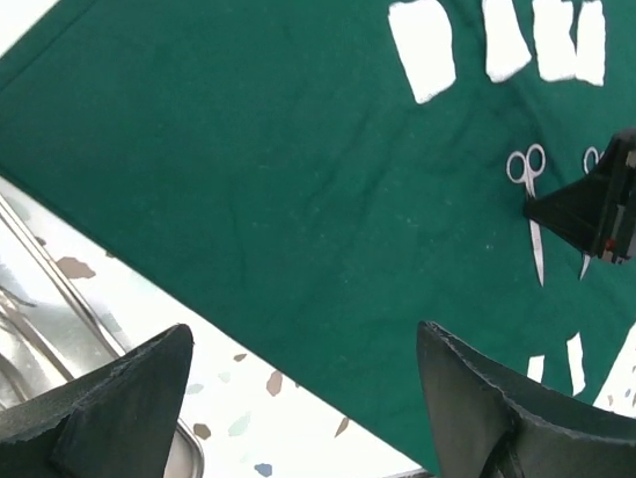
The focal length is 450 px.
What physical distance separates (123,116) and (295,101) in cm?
10.4

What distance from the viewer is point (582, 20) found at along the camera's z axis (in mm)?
424

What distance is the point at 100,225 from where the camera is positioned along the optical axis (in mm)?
243

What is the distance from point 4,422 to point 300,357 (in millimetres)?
246

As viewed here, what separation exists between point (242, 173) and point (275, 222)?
37 millimetres

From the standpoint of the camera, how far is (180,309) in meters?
0.269

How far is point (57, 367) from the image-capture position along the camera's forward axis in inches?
9.44

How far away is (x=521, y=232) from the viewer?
1.355 feet

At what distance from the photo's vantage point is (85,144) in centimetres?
23.7

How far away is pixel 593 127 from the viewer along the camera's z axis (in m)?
0.450

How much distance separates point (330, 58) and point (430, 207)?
135 millimetres

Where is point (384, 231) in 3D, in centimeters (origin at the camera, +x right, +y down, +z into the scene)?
(4.9, -0.5, 33.5)

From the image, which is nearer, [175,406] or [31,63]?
[175,406]

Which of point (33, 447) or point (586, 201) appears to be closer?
point (33, 447)

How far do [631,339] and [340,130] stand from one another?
48.0 cm

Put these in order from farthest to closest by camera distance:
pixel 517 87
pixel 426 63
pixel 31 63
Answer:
pixel 517 87 → pixel 426 63 → pixel 31 63

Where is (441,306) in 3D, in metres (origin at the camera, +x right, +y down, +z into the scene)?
(0.103, 0.056, 0.372)

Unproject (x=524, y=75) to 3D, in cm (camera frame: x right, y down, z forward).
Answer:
(18.0, -14.2, 39.2)

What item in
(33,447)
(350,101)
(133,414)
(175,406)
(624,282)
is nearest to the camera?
(33,447)

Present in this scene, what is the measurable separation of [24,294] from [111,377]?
0.557 feet

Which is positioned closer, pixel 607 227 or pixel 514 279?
pixel 607 227

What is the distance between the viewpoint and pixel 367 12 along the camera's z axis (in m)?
0.311

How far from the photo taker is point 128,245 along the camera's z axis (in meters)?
0.251
